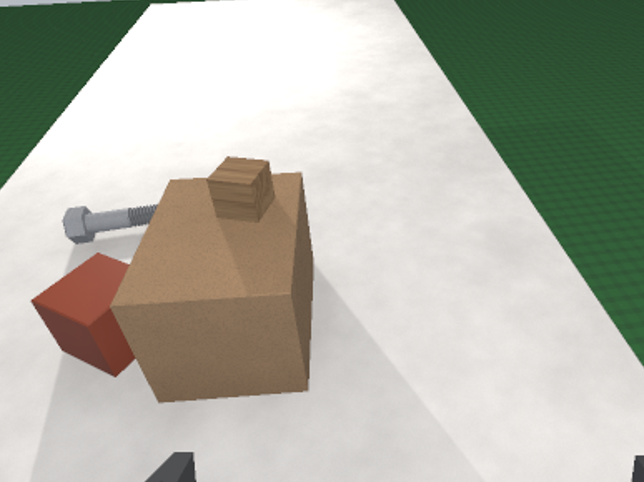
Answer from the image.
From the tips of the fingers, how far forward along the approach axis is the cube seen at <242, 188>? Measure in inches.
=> 9.1 inches
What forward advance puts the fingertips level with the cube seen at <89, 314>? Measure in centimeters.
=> 21.7 centimeters
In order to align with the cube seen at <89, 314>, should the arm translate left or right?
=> left
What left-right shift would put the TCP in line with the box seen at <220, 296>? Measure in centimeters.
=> 10.3 centimeters left
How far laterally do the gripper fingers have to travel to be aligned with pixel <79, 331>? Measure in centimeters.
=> 21.8 centimeters left
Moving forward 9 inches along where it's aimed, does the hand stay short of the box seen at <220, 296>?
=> no
